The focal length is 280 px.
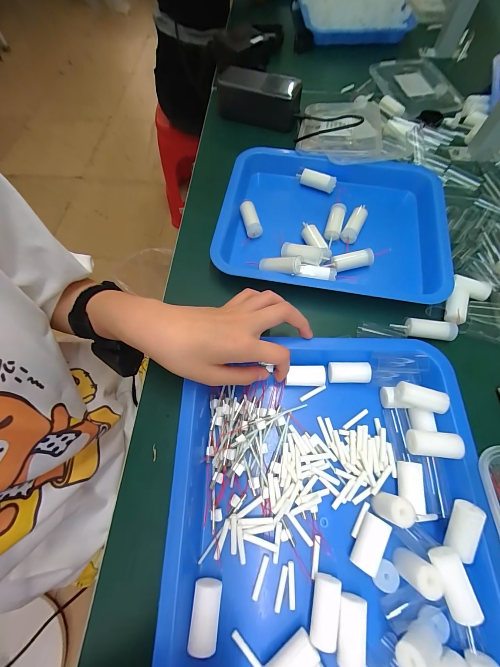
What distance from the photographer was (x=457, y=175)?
40.7 cm

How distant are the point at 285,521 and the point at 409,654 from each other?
10.8cm

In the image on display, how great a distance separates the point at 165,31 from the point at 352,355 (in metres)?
0.942

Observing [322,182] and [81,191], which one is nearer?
[322,182]

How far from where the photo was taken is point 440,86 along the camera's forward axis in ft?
1.700

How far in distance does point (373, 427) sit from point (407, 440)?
0.107 ft

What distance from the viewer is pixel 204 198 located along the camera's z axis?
2.372 ft

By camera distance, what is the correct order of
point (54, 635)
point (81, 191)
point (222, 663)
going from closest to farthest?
point (222, 663), point (54, 635), point (81, 191)

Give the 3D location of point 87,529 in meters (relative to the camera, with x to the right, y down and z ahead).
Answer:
(-0.215, 0.259, 0.368)

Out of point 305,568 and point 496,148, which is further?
point 496,148

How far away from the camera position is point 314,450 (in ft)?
0.865

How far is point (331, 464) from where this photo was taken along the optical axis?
0.261 meters

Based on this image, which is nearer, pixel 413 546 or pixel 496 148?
pixel 413 546

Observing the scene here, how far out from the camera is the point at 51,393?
278mm

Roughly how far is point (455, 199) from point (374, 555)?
44.0 cm

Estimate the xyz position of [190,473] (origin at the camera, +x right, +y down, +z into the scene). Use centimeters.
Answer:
(-5.6, 13.1, 25.9)

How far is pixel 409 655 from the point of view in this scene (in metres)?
0.187

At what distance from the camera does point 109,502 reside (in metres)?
0.387

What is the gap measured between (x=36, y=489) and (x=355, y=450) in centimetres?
32.8

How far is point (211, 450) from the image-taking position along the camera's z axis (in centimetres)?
26.6

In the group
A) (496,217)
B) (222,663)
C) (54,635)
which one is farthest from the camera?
(54,635)

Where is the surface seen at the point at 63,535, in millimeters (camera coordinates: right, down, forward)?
(-236, 256, 352)

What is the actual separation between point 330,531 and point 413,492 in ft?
0.265
